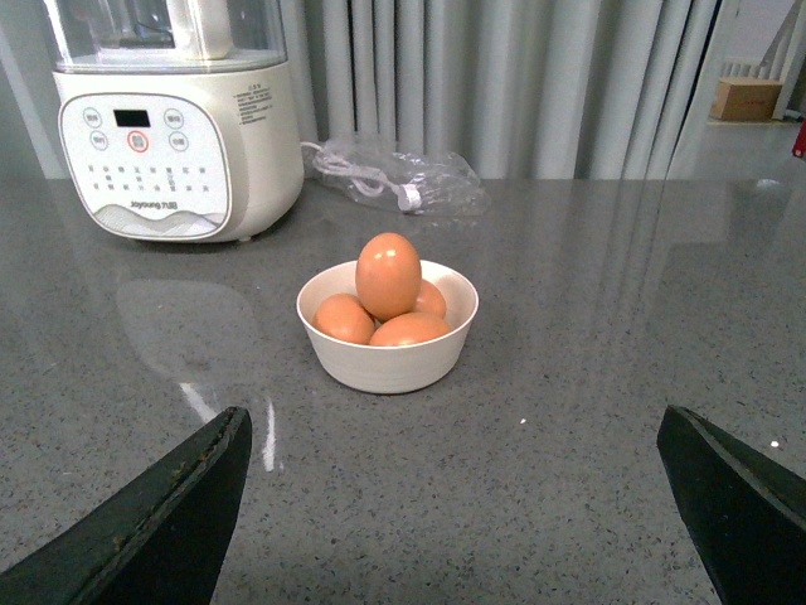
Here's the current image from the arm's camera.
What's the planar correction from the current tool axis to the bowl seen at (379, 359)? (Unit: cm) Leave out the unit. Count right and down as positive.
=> (-2.3, 10.1)
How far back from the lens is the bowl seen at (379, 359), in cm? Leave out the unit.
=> 28.9
